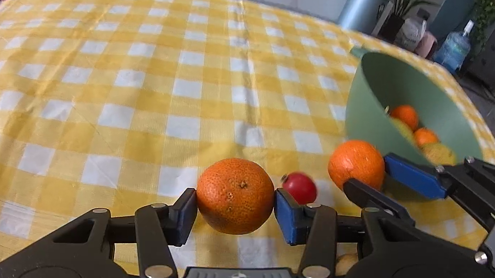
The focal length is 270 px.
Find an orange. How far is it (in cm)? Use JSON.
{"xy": [236, 196], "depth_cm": 13.4}
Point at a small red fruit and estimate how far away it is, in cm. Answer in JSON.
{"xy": [300, 187], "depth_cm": 20.7}
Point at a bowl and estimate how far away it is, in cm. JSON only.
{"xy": [367, 103], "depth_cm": 21.9}
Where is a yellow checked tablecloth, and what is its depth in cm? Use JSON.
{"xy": [112, 92], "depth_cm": 24.6}
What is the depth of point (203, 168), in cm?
21.9
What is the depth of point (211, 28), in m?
0.375
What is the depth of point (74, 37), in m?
0.291
